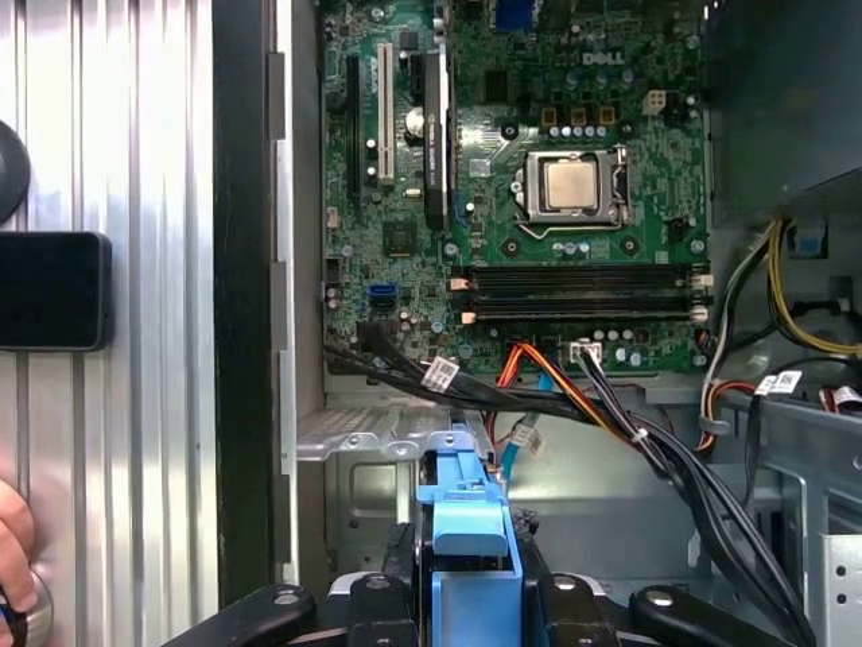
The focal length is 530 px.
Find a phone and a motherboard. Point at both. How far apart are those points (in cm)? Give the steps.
Phone: at (55, 272), depth: about 35.2 cm
Motherboard: at (516, 196), depth: about 34.1 cm
Difference in the image plane: about 30.9 cm
Depth difference = 35.2 - 34.1 = 1.1 cm
Straight-line distance = sqrt(difference in the image plane^2 + depth difference^2) = sqrt(30.9^2 + 1.1^2) = 30.9 cm
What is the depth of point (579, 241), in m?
0.340
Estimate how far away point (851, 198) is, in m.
0.275
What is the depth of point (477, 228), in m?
0.341
